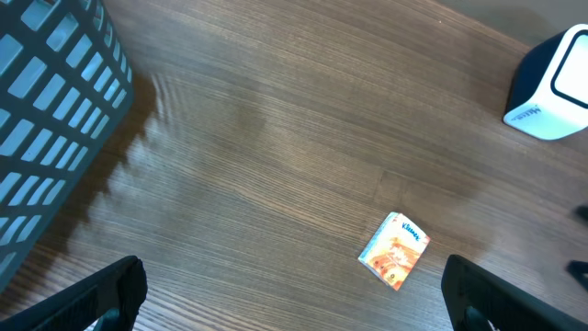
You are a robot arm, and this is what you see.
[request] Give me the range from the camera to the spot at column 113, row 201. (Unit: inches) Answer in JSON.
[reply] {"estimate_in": 12.9}
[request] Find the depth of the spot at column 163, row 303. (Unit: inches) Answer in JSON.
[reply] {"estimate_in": 12.5}
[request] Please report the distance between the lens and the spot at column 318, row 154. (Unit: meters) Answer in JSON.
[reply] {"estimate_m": 0.374}
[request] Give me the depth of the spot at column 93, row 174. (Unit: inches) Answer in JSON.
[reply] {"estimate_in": 12.9}
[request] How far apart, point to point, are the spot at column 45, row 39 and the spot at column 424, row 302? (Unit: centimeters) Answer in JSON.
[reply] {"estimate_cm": 43.4}
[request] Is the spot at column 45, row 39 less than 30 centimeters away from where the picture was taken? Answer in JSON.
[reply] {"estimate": true}
